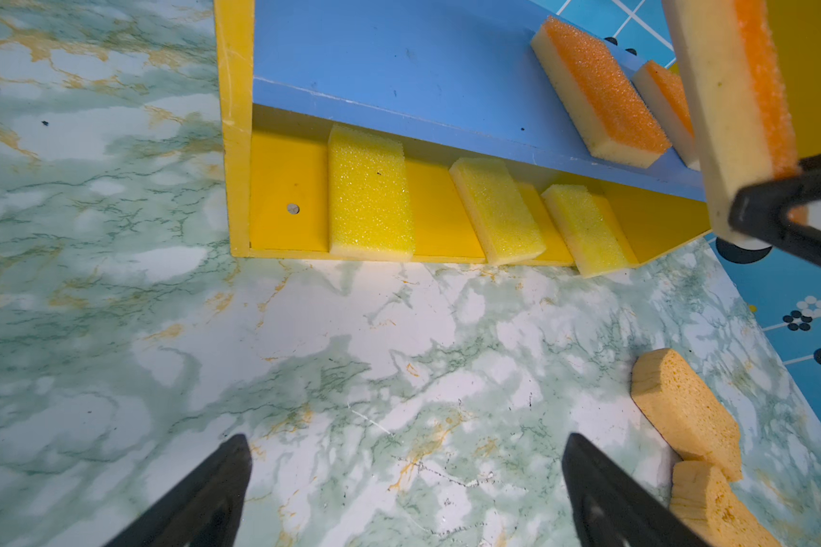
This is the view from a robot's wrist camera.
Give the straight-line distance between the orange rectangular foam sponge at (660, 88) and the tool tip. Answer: approx. 40.8cm
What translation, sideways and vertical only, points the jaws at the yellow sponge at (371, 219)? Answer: left by 2.4cm, up by 0.3cm
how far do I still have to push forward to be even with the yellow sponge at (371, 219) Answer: approx. 19.1cm
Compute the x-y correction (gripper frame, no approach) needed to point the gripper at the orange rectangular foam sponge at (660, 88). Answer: right by 26.0cm, up by 9.4cm
